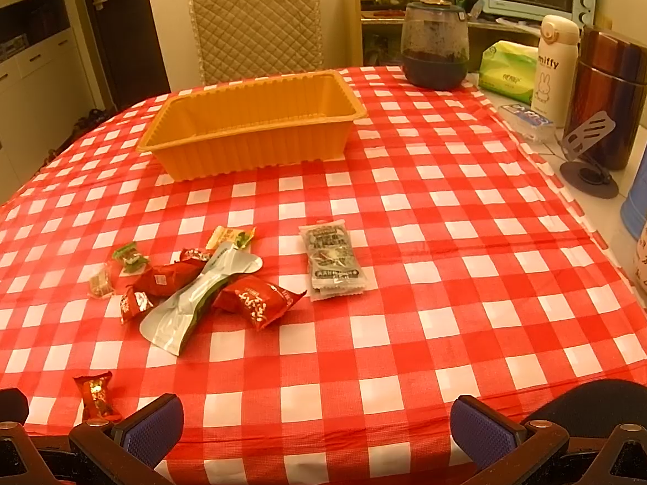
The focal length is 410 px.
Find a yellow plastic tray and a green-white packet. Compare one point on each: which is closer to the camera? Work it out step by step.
Yellow plastic tray: pixel (288, 134), depth ≈ 45.4 cm
Green-white packet: pixel (168, 327), depth ≈ 32.3 cm
Compare the depths: 32.3 < 45.4
Closer to the camera: green-white packet
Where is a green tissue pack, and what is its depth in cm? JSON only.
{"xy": [506, 64], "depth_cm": 62.5}
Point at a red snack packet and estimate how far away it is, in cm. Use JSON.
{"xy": [251, 297], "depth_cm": 31.1}
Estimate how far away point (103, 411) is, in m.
0.272
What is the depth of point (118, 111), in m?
2.959
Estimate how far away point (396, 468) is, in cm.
25.7
